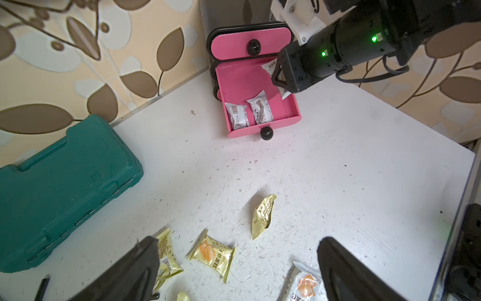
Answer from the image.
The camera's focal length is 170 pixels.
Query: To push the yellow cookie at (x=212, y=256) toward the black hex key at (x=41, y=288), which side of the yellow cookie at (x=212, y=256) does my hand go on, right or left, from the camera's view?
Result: Right
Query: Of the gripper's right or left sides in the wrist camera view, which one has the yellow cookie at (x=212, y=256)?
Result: Left
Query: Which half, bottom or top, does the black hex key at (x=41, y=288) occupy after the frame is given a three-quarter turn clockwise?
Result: Bottom
